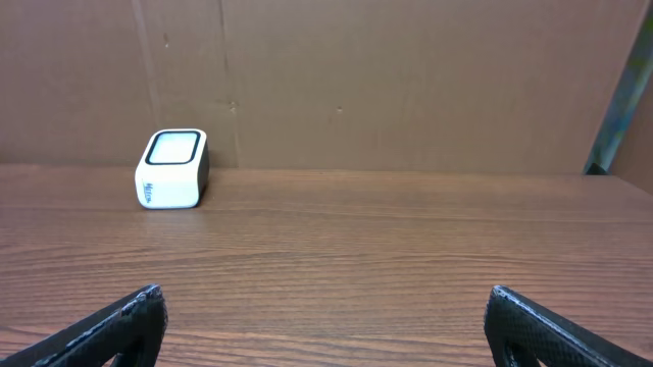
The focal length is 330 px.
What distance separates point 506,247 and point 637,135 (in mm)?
399

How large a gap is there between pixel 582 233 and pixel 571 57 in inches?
11.62

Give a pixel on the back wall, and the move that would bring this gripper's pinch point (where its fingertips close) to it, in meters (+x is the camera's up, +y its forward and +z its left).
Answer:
(409,83), offset (0.206, 0.475, -0.149)

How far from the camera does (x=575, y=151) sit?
2.003ft

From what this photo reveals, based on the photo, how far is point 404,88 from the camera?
1.881ft

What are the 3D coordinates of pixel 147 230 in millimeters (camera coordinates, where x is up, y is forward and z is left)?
(-66, 448, 239)

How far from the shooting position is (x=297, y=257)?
0.401 meters

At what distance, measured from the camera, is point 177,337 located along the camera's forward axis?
297 millimetres

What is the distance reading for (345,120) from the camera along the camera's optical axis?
604mm

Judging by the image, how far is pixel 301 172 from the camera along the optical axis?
62.4cm

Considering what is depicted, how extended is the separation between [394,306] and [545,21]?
1.657 feet

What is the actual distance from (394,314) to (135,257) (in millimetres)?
308

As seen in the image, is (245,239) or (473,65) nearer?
(245,239)

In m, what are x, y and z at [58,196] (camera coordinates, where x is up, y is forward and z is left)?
(-0.023, 0.532, 0.430)

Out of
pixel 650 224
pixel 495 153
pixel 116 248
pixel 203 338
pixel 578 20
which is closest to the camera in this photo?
pixel 203 338

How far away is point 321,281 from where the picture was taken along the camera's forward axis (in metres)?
0.363

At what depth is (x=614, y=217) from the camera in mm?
490

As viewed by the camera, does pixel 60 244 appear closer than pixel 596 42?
Yes
